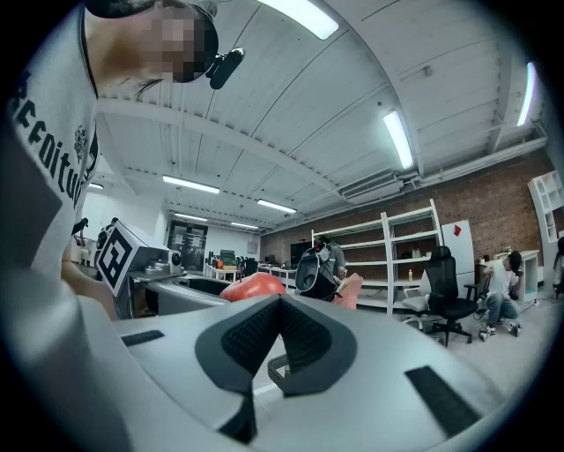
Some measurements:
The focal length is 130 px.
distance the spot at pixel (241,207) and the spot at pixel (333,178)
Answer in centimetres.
Just about 288.3 cm.
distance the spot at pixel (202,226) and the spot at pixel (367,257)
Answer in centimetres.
Just about 567.2 cm.
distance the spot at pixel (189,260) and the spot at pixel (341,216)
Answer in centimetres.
Just about 561.0 cm.
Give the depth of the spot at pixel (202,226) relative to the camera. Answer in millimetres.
The camera is 4920 mm from the spot at pixel (202,226).
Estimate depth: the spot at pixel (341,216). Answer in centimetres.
Roughly 353.6 cm from the viewpoint.
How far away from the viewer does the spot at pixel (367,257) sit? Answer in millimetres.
2721 mm or so.
